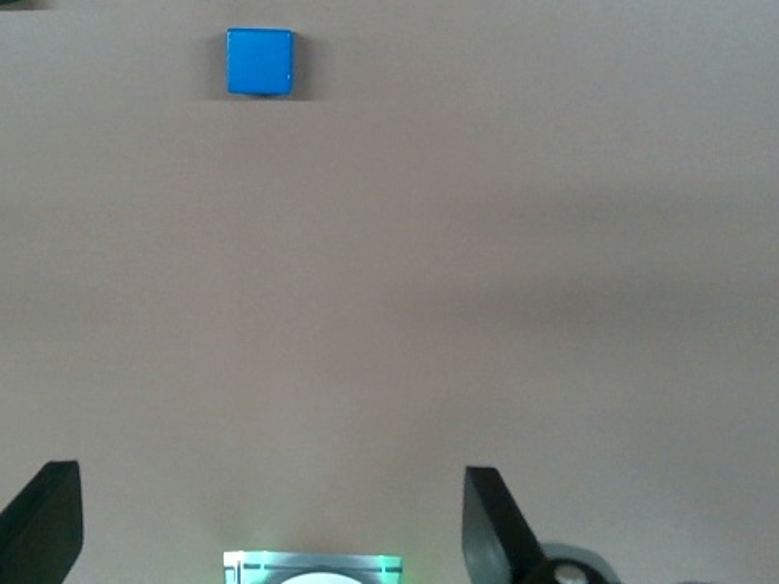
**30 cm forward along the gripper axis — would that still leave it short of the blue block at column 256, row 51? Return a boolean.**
True

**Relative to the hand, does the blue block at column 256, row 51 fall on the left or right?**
Left

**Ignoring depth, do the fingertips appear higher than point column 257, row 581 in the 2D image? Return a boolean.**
True

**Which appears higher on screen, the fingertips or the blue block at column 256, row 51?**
The blue block at column 256, row 51

